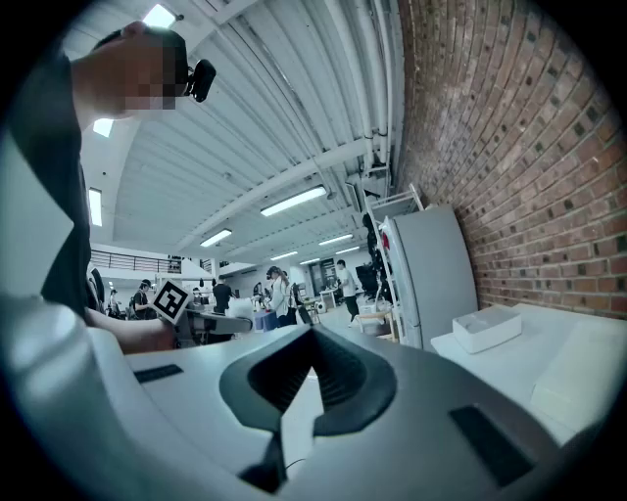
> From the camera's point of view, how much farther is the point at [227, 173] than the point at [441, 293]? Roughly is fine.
1.1 metres
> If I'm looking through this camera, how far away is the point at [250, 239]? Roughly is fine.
4.2 metres
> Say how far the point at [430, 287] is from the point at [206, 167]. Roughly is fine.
2.9 metres
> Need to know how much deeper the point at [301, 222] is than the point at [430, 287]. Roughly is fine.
3.1 metres
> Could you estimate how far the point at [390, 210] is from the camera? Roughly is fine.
1.7 metres
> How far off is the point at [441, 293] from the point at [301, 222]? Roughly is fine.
3.6 metres
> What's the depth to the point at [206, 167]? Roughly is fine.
1.7 metres
